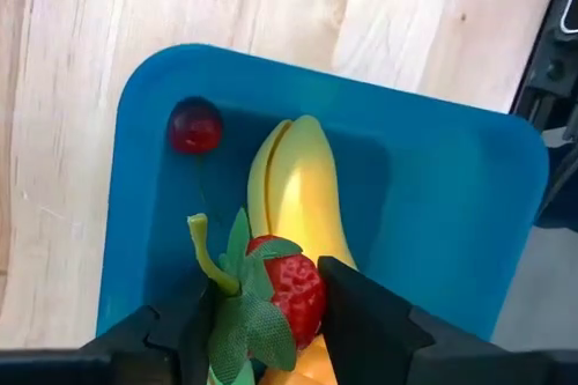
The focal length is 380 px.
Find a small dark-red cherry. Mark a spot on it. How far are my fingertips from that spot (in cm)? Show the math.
Where the fingertips would meet: at (272, 276), depth ≈ 11.0 cm
Small dark-red cherry: at (195, 127), depth ≈ 13.7 cm
Ahead = object depth - fingertip depth = 13.7 - 11.0 = 2.7 cm
Right of the fingertips ≈ -2.6 cm
Down from the fingertips ≈ -5.0 cm
Straight-line distance = √(ahead² + right² + down²) = √(2.7² + (-2.6)² + (-5.0)²) = 6.2 cm
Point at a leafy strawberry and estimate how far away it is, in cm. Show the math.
Pixel: (288, 288)
Edge pixels: (222, 298), (321, 283)
Size in pixels = √((321 - 222)² + (298 - 283)²) = 100 px
Real size ≈ 2.4 cm
Distance = focal length × real size / size in pixels = 380 × 2.4 / 100 = 9.1 cm
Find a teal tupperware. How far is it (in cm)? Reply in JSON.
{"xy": [444, 198], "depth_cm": 14.3}
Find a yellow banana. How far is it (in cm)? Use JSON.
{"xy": [299, 190], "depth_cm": 13.7}
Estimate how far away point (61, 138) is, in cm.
15.2
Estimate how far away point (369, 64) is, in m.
0.17
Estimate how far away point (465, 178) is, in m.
0.13
